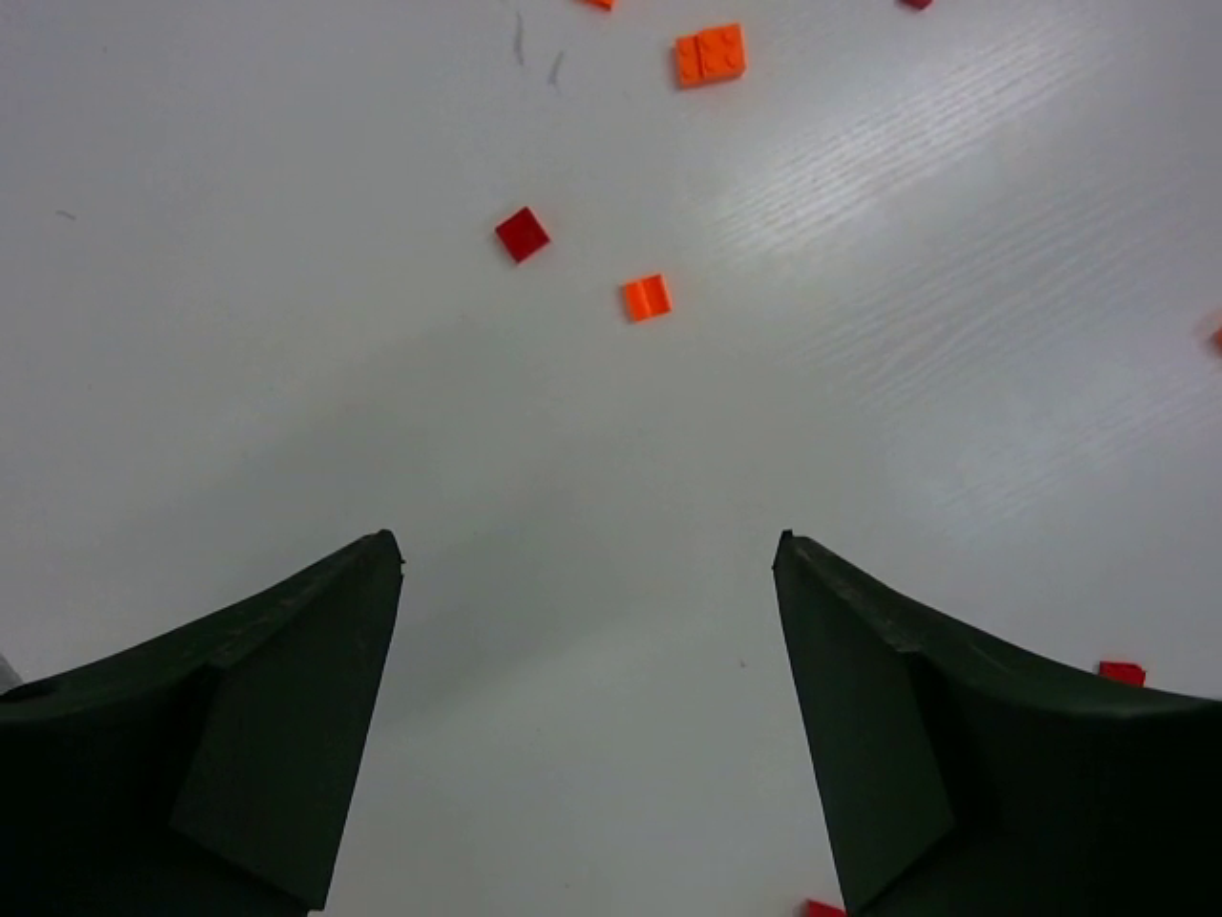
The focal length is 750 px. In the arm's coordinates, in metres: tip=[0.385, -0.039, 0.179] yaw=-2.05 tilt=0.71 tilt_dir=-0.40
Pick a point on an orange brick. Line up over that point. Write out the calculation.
Orange brick: at (722, 52)
Going straight down, the gripper lands at: (627, 436)
Gap right in the image ≈ 0.037 m
Gap up in the image ≈ 0.145 m
Image right, in the arm's axes = (cos(yaw), sin(yaw)) = (cos(-2.05), sin(-2.05)) = (-0.461, -0.887)
Image up, in the arm's axes = (-sin(yaw), cos(yaw)) = (0.887, -0.461)
Move = gap right * image right + gap up * image up = 0.037 * (-0.461, -0.887) + 0.145 * (0.887, -0.461) = (0.112, -0.100) m
Goal = tip + move = (0.385, -0.039) + (0.112, -0.100) = (0.497, -0.139) m
Distance to move = sqrt(0.112^2 + (-0.100)^2) = 0.150 m
Lined up to begin with (within 0.02 m)? 0.150 >= 0.02, so no
